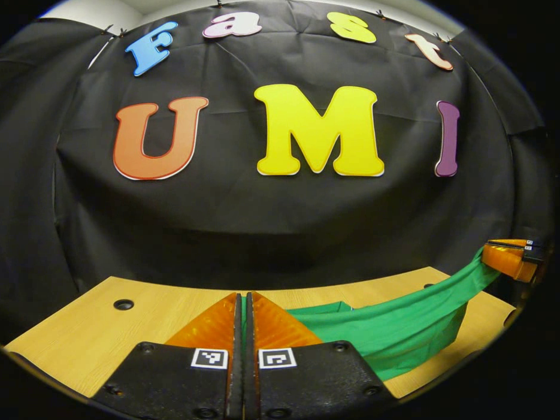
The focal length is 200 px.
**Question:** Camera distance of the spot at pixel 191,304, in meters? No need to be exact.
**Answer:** 0.36 meters

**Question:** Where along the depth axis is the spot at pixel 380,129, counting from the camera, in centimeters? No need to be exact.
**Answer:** 45 centimeters

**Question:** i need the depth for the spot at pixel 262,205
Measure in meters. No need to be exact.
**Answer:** 0.44 meters

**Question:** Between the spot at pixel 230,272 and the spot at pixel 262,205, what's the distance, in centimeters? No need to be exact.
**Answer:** 21 centimeters

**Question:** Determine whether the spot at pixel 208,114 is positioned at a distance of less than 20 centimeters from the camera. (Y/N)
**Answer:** N

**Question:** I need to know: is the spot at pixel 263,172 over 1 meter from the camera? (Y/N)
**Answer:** N

